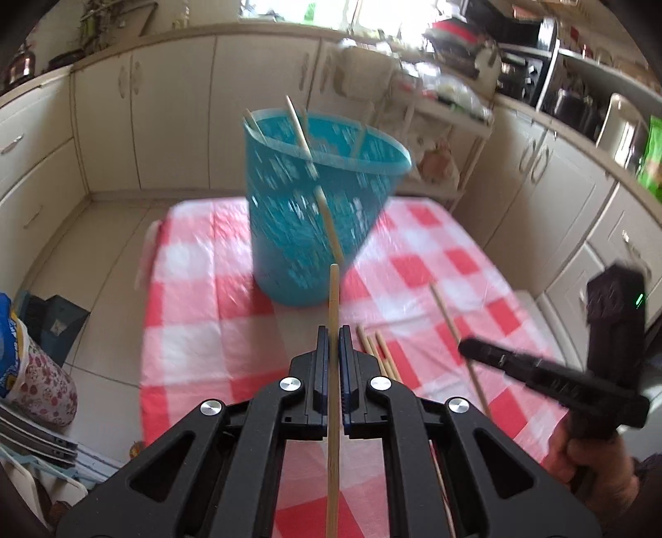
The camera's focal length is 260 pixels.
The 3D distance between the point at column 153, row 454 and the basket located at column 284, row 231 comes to 0.159 m.
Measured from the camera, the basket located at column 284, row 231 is 0.181 m away.
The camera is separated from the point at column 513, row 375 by 0.126 m.
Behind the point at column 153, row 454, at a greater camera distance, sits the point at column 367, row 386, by 0.037 m.
